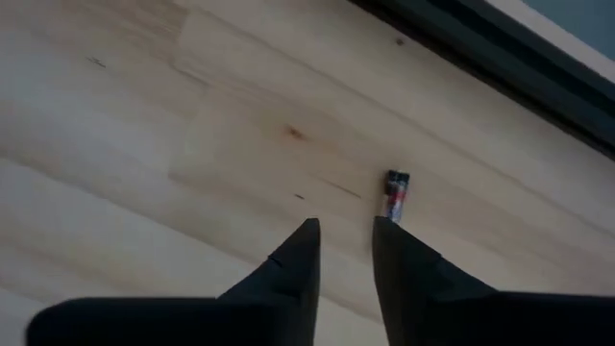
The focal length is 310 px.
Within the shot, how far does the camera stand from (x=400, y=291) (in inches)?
2.95

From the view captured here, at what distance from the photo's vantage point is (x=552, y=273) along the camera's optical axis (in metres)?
0.166

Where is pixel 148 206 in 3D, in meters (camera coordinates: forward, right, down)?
(0.145, -0.075, 0.014)

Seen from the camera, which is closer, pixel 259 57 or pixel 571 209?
pixel 259 57

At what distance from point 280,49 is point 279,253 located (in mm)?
100

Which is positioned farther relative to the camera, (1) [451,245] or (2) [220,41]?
(1) [451,245]

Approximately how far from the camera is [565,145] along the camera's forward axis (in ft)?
0.518

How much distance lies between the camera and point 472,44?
138 mm

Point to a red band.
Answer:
(396,195)

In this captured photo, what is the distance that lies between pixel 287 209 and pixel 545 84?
130 millimetres

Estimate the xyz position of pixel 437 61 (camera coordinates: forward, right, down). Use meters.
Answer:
(0.147, 0.060, -0.053)

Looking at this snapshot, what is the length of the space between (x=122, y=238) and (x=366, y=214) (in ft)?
0.382

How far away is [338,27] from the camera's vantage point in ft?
0.464

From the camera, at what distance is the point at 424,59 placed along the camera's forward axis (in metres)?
0.147

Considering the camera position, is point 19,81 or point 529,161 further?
point 529,161

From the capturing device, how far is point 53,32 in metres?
0.132

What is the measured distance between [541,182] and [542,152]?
15 millimetres

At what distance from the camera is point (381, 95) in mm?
147
